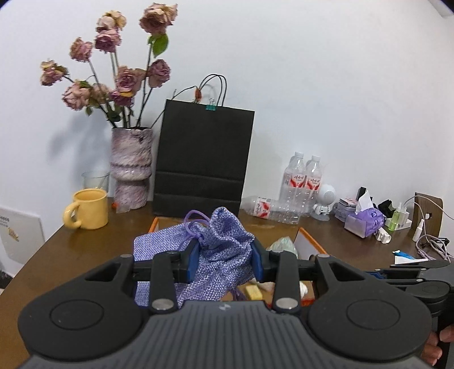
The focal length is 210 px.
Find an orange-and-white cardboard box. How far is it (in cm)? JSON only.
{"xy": [267, 231], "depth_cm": 46.5}
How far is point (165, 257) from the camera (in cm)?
9.4
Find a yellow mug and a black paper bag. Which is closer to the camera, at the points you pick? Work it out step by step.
Yellow mug: pixel (88, 205), depth ≈ 43.0 cm
Black paper bag: pixel (204, 146), depth ≈ 57.3 cm
Compare the depths: 43.0 < 57.3
Closer to the camera: yellow mug
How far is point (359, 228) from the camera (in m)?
0.610
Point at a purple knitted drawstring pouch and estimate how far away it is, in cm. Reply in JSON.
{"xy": [226, 251], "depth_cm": 13.2}
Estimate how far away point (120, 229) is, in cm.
48.1
